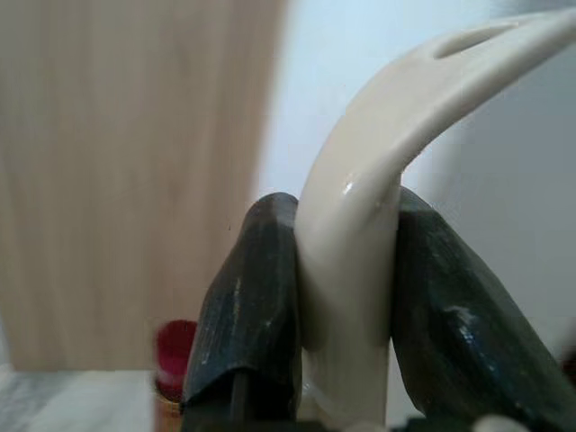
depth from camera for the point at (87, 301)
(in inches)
About 29in
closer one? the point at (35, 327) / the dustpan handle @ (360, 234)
The dustpan handle @ (360, 234)
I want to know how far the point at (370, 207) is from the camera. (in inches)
About 2in
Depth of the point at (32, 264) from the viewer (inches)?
About 28in
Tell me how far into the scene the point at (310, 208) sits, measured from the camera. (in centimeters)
About 6cm
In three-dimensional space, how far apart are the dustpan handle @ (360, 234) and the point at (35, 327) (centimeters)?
About 91cm
